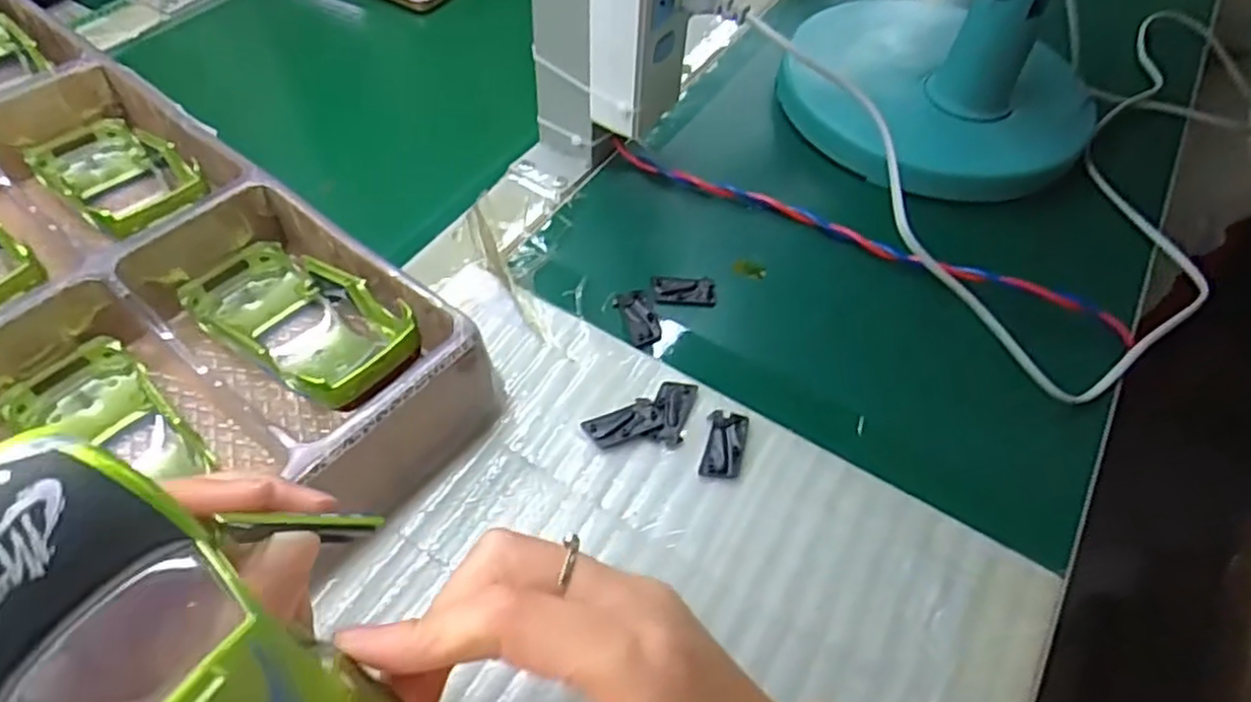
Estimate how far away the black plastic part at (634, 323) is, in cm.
36.5
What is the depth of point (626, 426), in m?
0.321
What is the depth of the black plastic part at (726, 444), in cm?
31.9
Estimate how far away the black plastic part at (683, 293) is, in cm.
37.6
